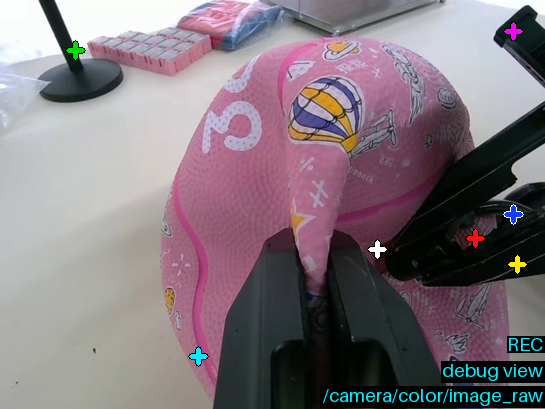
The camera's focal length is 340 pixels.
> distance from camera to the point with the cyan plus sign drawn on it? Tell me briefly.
I'd estimate 12.3 cm.
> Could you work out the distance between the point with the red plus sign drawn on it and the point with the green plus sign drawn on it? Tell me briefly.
Around 45.2 cm.
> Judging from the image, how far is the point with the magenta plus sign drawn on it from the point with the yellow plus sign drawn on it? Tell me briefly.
That's roughly 8.6 cm.
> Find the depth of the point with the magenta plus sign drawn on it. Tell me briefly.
I'd say 12.4 cm.
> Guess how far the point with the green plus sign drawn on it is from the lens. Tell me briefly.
Close to 39.0 cm.
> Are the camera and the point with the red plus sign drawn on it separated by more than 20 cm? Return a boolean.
False
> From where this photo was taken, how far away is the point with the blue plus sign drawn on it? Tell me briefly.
Around 13.4 cm.
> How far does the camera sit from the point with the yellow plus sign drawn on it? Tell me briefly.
It's about 12.2 cm away.
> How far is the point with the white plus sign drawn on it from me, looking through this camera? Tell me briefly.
It's roughly 13.1 cm from the lens.
